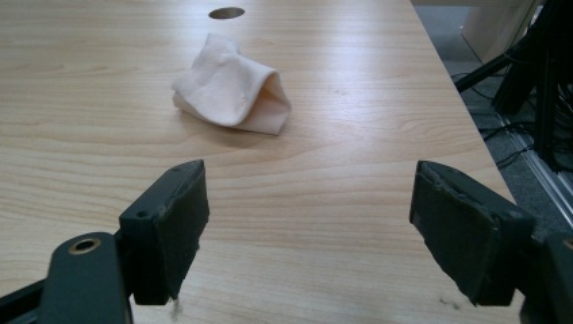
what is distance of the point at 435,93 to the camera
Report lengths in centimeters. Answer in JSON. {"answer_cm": 24.0}
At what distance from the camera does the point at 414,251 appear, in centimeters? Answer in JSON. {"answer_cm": 14.2}
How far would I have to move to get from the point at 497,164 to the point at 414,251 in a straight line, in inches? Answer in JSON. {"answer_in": 46.6}
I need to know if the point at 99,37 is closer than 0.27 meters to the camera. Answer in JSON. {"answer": false}
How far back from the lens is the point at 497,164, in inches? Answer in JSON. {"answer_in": 42.5}
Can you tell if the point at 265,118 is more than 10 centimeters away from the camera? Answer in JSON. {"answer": true}
